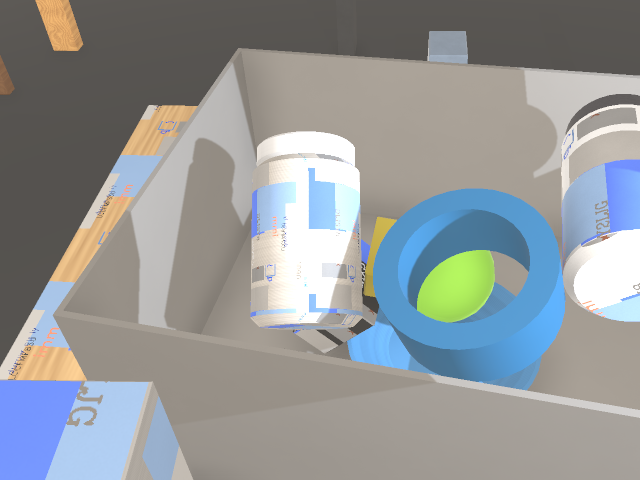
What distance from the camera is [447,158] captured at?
57.7cm

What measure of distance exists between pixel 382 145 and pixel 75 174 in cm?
186.6

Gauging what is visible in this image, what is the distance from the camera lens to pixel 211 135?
51.5 centimetres

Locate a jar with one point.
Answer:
(306, 233)

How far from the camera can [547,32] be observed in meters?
2.748

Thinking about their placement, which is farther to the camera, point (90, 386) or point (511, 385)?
point (511, 385)

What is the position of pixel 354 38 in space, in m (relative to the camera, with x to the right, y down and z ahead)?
(0.140, -0.816, 2.643)

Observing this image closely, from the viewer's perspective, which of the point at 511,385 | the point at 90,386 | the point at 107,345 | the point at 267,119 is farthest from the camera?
the point at 267,119

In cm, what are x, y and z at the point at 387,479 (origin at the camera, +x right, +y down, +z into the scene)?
(4.0, 14.1, 38.4)

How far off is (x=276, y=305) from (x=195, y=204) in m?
0.136

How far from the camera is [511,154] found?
0.558m

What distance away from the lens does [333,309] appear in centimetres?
40.7

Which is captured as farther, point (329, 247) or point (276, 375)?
point (329, 247)

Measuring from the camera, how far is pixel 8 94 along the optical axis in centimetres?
262.9

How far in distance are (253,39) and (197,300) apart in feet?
8.247

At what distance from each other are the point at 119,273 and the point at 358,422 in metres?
0.173

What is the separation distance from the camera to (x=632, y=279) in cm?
36.5

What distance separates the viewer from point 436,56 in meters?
2.132
